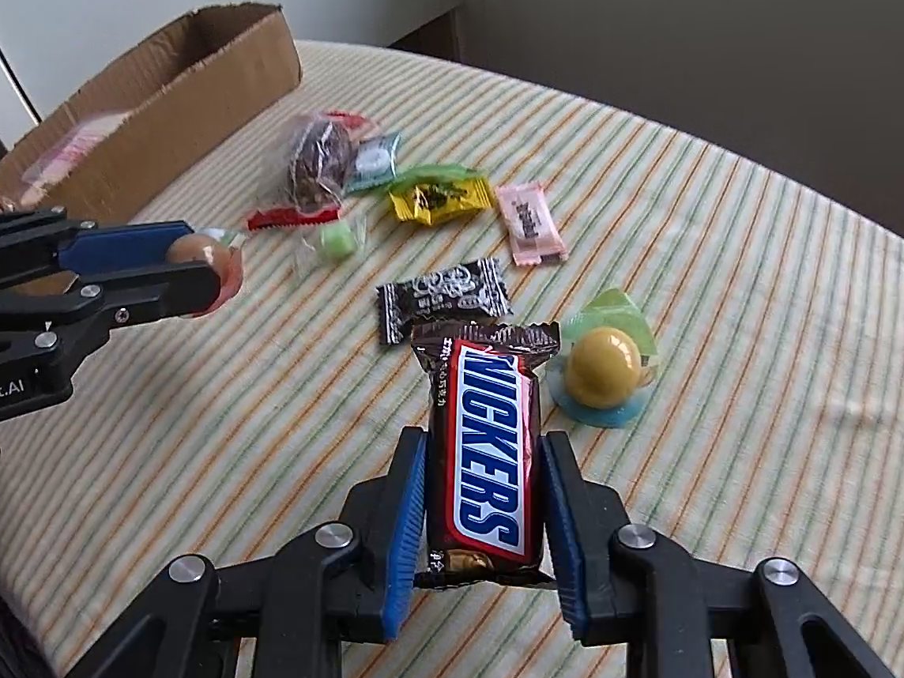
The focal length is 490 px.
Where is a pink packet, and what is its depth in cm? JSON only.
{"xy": [524, 208], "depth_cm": 21.1}
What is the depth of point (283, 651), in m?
0.049
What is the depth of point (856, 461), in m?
0.138
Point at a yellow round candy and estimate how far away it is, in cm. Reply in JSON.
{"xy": [603, 365], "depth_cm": 15.5}
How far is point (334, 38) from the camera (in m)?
0.528
